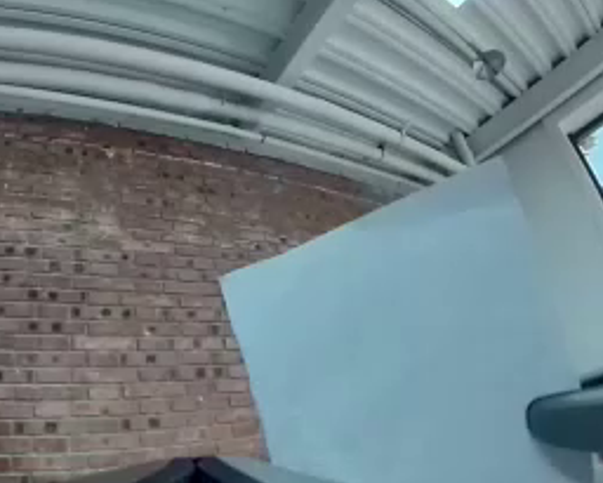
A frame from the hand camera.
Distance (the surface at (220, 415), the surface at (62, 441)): 59 centimeters
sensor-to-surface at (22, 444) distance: 76 centimeters
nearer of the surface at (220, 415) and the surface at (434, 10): the surface at (220, 415)
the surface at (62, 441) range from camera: 85 centimeters
